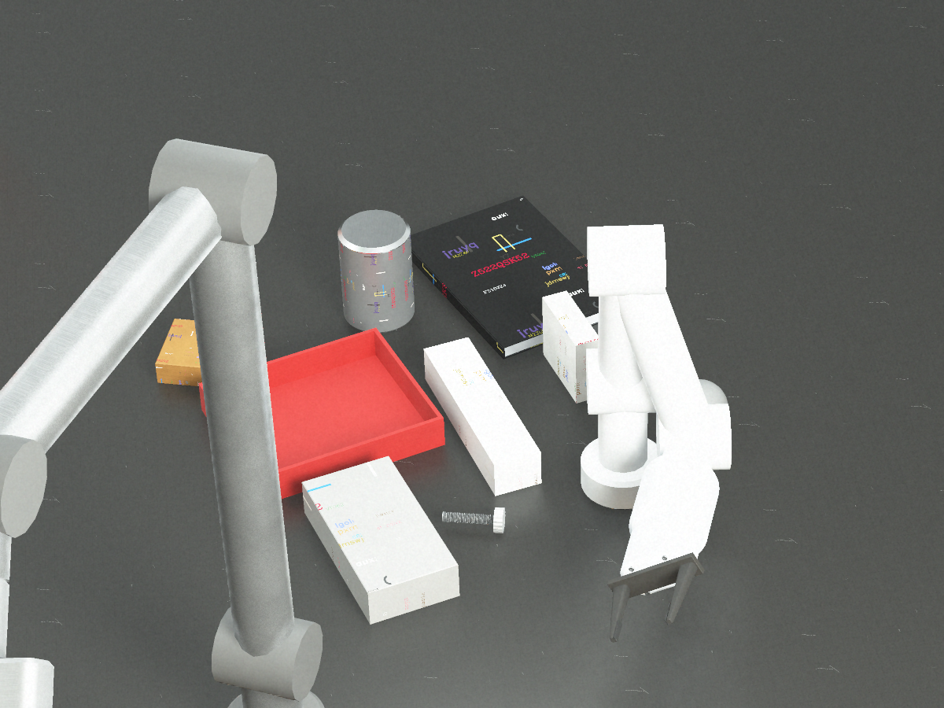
[INFO] camera proximity pixel (343, 678) vs the book @ (504, 271): pixel (343, 678)
[INFO] camera proximity pixel (226, 114) vs the box @ (482, 416): box @ (482, 416)
[INFO] the tray @ (345, 409) z-depth (feet): 9.3
[INFO] estimated depth of the can @ (376, 271) (feet): 9.4
[INFO] 3D distance between pixel (226, 114) and the box @ (482, 416) (feet): 2.2
[INFO] line length pixel (569, 363) to the book @ (504, 271) (feet): 0.7
